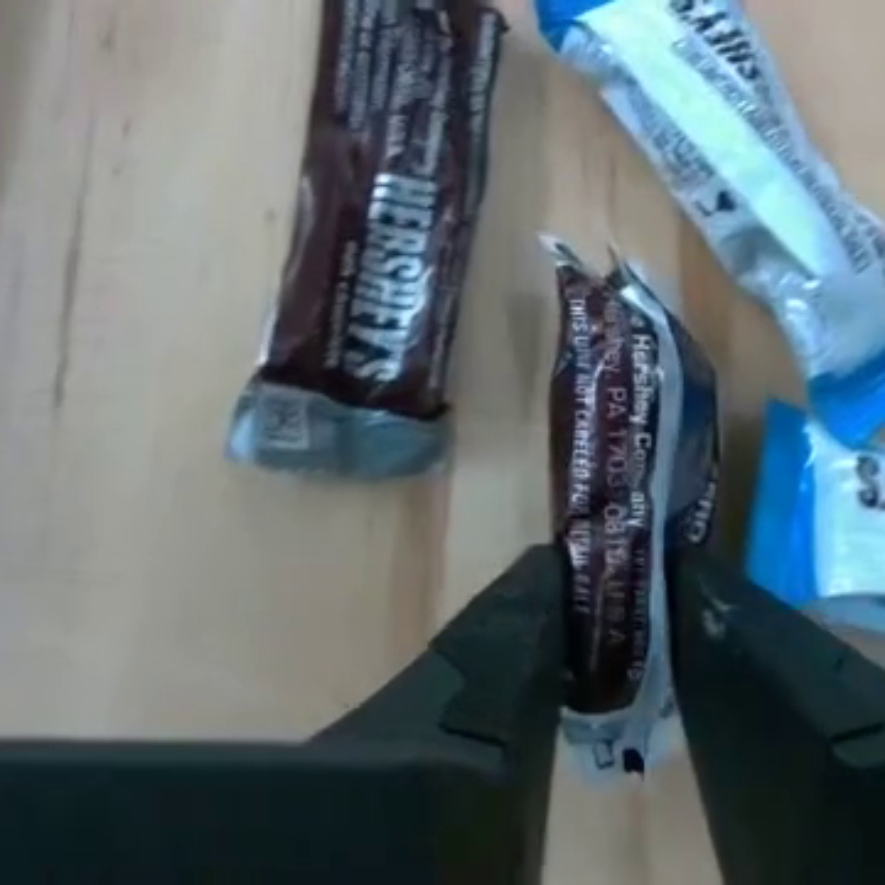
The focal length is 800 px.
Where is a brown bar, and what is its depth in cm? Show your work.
Location: (374, 234)
Opposite edges: (294, 222), (469, 248)
Size in pixels = sqrt((469 - 294)^2 + (248 - 222)^2) = 177 px
Physical size ≈ 2.5 cm
Depth = focal length * physical size / size in pixels = 800 * 2.5 / 177 = 11.3 cm
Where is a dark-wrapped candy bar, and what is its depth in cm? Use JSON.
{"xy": [615, 480], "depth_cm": 9.5}
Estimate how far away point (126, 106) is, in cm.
12.2
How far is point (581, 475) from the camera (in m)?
0.096
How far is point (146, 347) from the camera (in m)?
0.117
